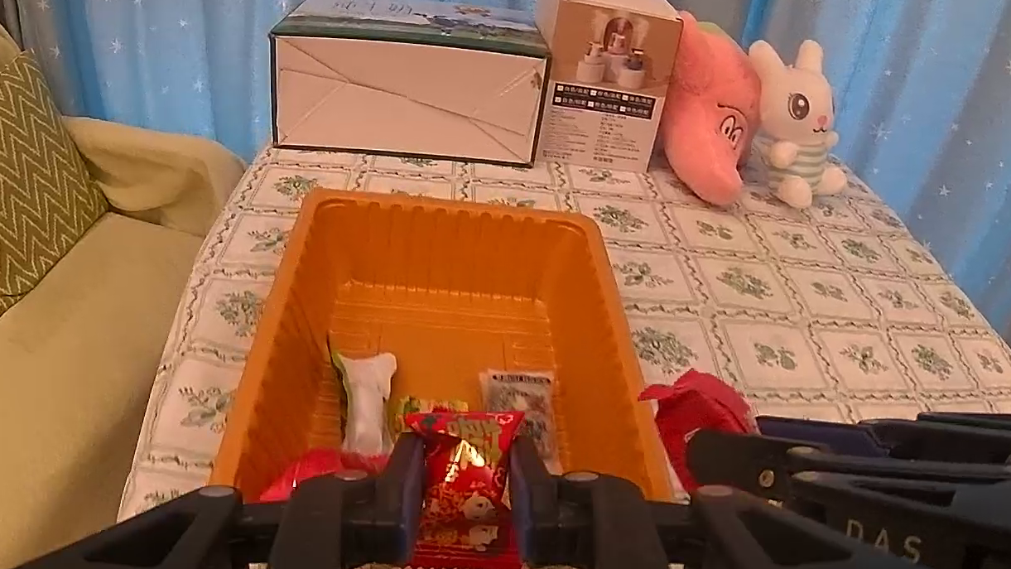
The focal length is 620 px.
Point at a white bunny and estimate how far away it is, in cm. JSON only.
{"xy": [796, 139], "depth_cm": 61.0}
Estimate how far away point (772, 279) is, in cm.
53.0
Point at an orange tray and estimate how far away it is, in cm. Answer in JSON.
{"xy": [459, 288], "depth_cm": 46.8}
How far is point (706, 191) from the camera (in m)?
0.613
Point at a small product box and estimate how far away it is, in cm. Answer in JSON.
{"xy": [611, 41], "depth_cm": 57.2}
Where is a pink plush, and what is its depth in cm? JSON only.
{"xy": [713, 105], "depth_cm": 62.6}
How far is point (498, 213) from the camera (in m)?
0.447
